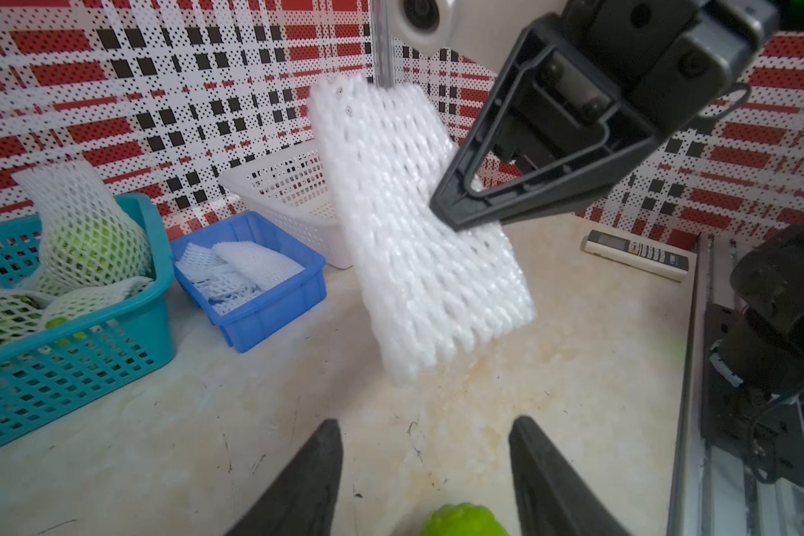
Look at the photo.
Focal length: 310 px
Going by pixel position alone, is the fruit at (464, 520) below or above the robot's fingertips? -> Below.
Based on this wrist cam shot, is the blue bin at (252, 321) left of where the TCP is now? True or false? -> True.
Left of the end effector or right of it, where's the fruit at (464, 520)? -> Right.
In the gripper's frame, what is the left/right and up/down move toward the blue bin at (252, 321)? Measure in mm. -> Left by 192 millimetres / down by 126 millimetres.
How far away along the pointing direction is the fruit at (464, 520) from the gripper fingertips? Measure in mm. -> About 39 millimetres.
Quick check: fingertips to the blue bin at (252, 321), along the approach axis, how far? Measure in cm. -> About 21.7 centimetres.
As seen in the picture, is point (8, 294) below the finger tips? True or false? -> False.
